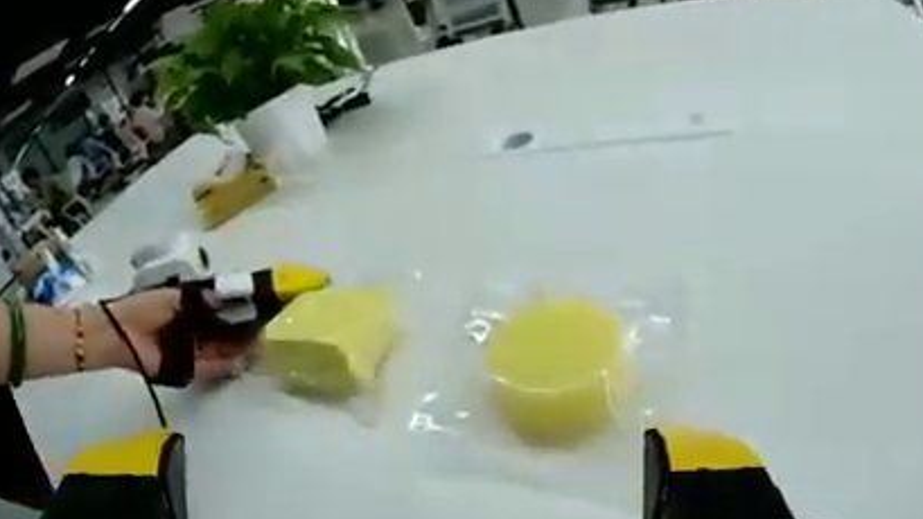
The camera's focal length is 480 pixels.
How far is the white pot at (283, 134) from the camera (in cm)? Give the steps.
Actual size ~ 13.7 cm
Edges: (251, 153), (317, 114)
Size in the image = sqrt((317 - 251)**2 + (153 - 114)**2) = 77 px
Depth = focal length * actual size / size in the image = 480 * 13.7 / 77 = 85.4 cm
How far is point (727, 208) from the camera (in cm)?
31.3
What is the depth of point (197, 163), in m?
1.33
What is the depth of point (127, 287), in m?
0.72
